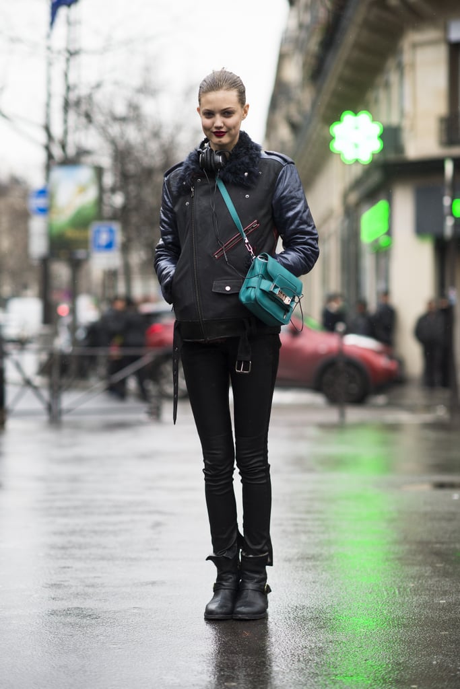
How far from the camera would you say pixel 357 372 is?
18.3 meters

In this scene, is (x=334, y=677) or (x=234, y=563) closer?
(x=334, y=677)

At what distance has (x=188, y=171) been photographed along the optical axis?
4.59m

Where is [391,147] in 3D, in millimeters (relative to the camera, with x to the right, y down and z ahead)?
(3599, -4386, 26453)

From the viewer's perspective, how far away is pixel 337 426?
45.3 feet

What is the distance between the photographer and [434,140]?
83.1 feet

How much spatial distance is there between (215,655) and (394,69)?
25141mm

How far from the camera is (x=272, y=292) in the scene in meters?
4.38

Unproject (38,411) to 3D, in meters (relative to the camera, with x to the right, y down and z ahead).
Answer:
(-2.56, 0.90, 15.88)

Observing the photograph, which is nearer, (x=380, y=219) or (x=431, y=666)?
(x=431, y=666)

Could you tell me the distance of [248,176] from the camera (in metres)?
4.54

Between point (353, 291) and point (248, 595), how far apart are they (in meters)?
29.6

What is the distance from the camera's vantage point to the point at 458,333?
25672mm

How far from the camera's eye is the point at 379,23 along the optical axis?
2641 cm

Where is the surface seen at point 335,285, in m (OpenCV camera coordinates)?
(3.50, -1.95, 39.38)

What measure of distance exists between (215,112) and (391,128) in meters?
22.6

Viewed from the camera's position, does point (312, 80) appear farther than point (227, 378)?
Yes

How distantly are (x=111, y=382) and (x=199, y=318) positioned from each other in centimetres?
1100

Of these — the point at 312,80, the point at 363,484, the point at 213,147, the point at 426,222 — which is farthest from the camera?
the point at 312,80

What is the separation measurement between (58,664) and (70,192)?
20172 millimetres

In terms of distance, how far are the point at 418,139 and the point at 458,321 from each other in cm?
400

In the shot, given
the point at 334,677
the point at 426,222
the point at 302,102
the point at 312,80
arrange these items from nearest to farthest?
the point at 334,677
the point at 426,222
the point at 312,80
the point at 302,102

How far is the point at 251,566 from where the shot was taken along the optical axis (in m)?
4.64
